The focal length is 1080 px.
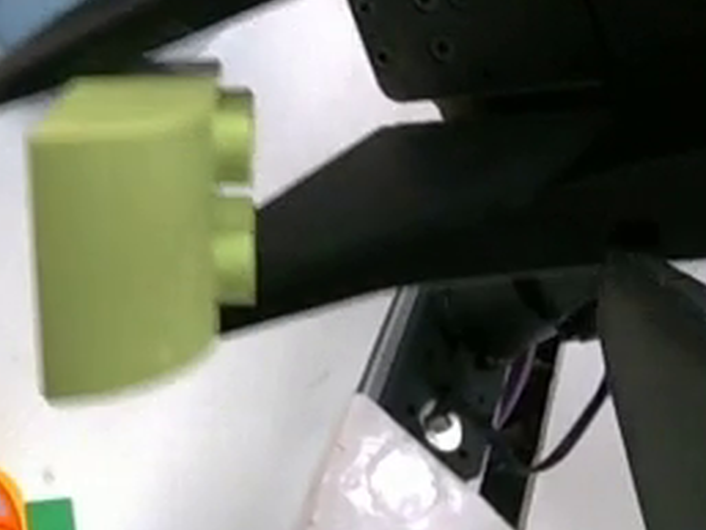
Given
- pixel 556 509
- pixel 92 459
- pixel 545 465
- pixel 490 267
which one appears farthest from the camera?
pixel 556 509

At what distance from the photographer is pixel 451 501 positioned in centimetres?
58.2

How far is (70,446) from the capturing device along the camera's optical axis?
448 mm

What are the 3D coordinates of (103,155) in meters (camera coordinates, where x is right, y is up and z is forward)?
(-0.028, 0.012, 0.117)

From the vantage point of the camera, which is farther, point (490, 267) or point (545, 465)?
point (545, 465)

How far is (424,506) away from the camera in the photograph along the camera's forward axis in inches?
22.37

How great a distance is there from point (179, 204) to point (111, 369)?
0.068 ft

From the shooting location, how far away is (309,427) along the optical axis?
1.775 feet

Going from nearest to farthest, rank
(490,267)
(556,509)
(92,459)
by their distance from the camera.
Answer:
(490,267) → (92,459) → (556,509)

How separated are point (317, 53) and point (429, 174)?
513 mm

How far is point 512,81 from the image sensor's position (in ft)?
0.615

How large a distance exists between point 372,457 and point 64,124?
0.453 meters

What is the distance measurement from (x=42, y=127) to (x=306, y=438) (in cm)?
43.2

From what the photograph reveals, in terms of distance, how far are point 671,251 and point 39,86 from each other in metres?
0.093

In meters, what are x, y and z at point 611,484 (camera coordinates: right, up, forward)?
(0.159, -0.134, 0.684)

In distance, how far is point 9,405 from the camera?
0.437 meters

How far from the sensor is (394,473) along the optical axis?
562mm

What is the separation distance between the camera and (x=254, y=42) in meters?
0.631

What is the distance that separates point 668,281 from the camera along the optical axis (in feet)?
0.421

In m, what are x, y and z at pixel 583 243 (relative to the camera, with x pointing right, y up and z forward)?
(0.034, 0.003, 0.159)
